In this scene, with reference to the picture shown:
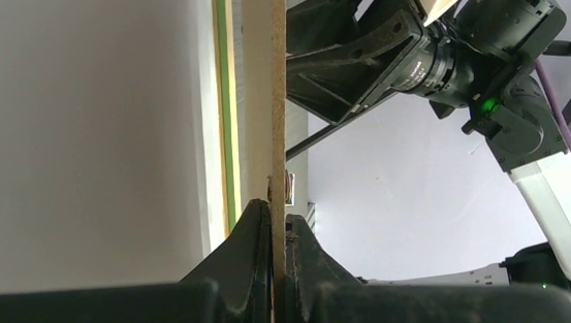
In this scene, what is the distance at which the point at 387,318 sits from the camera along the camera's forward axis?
0.033 m

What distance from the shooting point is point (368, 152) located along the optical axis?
35.45 inches

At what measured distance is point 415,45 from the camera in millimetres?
302

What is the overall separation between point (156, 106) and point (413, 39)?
0.190 metres

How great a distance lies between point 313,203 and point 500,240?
391mm

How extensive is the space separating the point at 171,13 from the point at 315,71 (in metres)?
0.120

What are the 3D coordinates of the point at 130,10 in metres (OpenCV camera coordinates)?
(-0.102, -0.099, 0.295)

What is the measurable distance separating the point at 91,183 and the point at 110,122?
4.1 cm

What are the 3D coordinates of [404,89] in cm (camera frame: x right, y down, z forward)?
(10.0, -6.1, 37.3)

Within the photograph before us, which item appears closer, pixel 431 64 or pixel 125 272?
pixel 125 272

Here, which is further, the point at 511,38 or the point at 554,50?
the point at 554,50

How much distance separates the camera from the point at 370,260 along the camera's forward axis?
98.4 cm

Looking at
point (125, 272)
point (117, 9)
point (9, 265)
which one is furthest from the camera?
point (125, 272)

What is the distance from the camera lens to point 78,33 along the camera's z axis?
251 mm

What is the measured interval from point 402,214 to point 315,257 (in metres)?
0.869

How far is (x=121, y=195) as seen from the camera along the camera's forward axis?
0.990 ft

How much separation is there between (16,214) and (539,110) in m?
0.391

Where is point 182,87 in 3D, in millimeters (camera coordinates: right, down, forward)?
(-85, -61, 370)

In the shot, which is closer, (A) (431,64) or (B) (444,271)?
(A) (431,64)

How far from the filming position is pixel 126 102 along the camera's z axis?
29.9 centimetres

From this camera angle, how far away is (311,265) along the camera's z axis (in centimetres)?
9.3

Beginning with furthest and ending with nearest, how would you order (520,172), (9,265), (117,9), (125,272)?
(520,172) → (125,272) → (117,9) → (9,265)

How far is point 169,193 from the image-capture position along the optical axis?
14.32 inches
